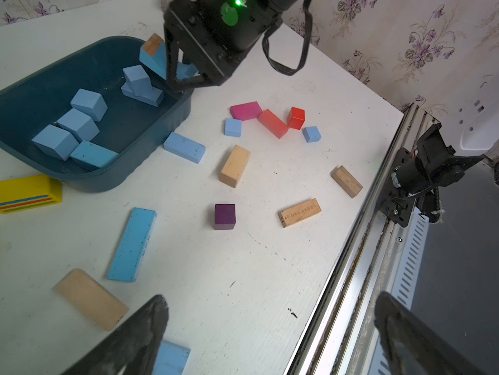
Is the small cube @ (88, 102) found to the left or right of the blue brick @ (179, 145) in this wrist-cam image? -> left
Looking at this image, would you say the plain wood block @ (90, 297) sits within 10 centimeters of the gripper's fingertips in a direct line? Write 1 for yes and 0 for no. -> 0
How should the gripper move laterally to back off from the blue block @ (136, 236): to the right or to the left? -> right
